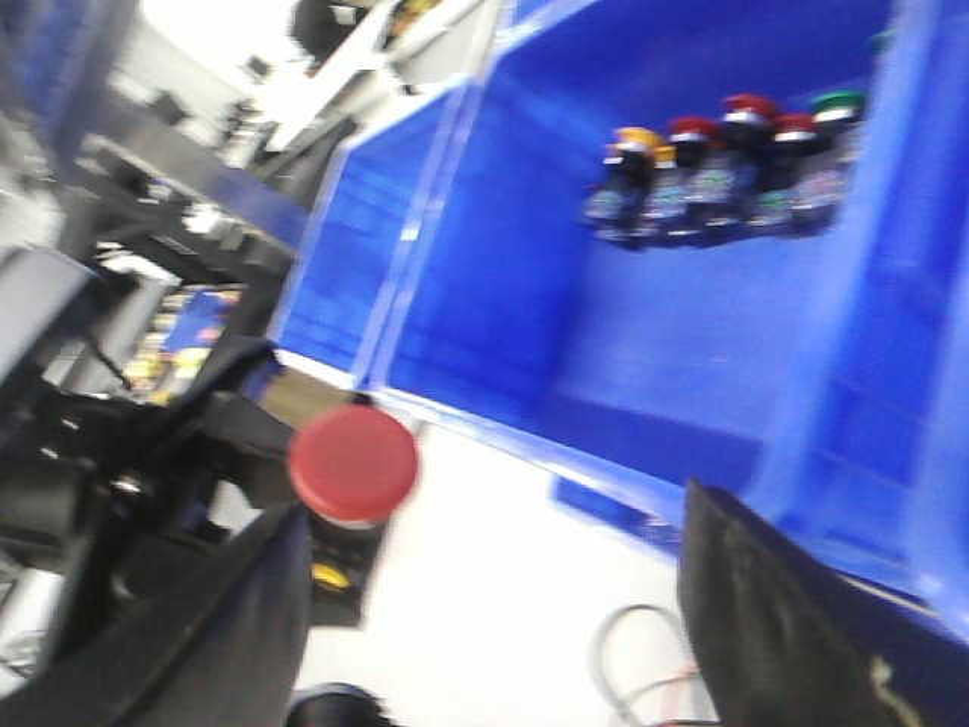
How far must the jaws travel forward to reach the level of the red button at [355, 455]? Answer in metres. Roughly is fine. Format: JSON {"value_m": 0.10}
